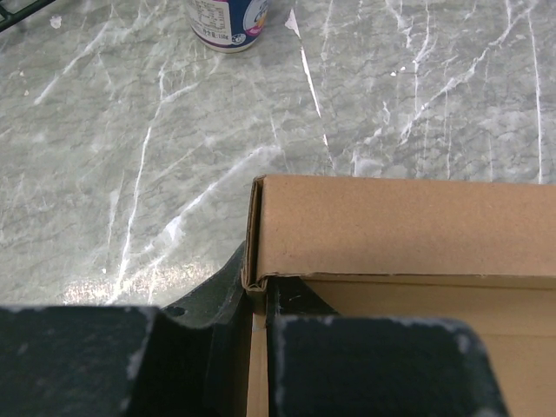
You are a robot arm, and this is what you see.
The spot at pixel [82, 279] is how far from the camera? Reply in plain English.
The camera is 20.2 cm from the spot at pixel [82, 279].
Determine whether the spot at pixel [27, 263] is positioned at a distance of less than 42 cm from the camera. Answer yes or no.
Yes
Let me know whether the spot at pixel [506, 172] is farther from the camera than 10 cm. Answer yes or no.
Yes
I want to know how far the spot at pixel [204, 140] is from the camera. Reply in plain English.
I'd say 23.5 cm.
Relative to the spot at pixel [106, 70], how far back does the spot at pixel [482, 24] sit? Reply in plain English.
by 5.3 cm
